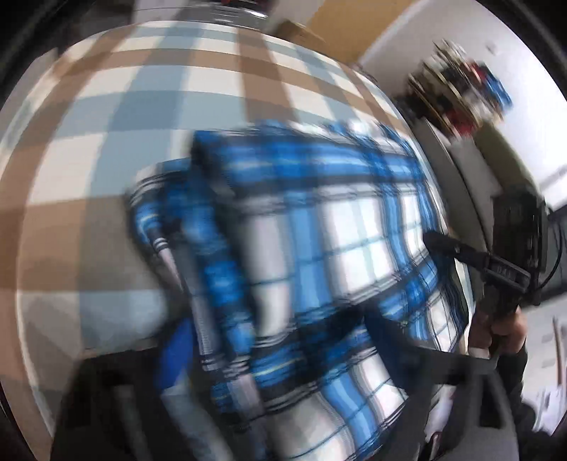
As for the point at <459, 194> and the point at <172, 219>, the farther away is the point at <459, 194>.
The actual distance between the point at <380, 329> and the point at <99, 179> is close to 17.7cm.
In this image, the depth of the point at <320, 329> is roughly 10.3cm.
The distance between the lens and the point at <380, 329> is 8.9cm.
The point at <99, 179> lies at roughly 9.6cm from the camera.
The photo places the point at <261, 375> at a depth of 8.8cm.
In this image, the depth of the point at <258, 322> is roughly 9.0cm.
